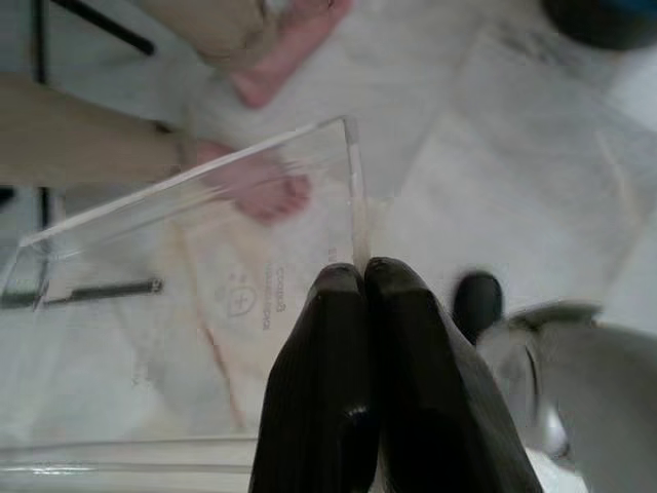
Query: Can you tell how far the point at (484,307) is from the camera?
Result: Somewhere near 0.580 m.
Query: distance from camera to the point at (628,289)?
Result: 0.574 m.
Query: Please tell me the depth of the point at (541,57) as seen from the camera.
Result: I'd estimate 0.611 m.
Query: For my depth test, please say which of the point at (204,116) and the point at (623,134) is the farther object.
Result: The point at (204,116) is the farther one.
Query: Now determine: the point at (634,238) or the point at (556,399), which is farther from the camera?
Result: The point at (634,238) is the farther one.
